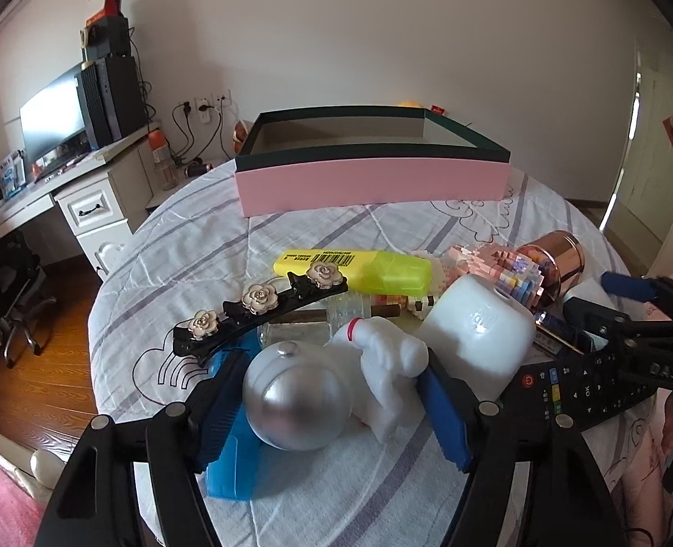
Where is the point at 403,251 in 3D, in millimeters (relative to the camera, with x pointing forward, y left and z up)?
(206, -49, 16)

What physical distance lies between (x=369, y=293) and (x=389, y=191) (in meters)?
0.144

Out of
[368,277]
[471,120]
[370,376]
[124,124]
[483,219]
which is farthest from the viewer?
[471,120]

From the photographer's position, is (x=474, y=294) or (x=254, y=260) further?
(x=254, y=260)

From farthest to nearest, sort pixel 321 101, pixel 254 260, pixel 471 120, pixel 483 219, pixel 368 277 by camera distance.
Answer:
pixel 471 120
pixel 321 101
pixel 483 219
pixel 254 260
pixel 368 277

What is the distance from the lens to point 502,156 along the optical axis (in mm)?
243

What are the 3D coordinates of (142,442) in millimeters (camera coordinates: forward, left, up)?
(56, 56, -48)

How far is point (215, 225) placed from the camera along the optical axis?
23.9 cm

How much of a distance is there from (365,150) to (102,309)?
255 mm

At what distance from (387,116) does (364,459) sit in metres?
0.466

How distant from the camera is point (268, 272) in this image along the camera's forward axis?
190 mm

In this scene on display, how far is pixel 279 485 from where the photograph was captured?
0.091 meters

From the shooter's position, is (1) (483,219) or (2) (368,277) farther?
(1) (483,219)

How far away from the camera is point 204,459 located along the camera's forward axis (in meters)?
0.059

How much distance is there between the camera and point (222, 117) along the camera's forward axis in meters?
1.090

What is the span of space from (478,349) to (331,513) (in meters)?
0.088

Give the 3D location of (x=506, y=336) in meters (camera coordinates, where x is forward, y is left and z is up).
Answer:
(0.094, -0.067, -0.024)

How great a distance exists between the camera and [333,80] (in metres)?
1.083

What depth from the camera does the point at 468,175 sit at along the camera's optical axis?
0.252m

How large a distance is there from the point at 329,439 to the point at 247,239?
17.3cm

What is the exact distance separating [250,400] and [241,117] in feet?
4.429

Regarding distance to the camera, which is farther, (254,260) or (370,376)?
(254,260)

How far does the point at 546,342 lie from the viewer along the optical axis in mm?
133
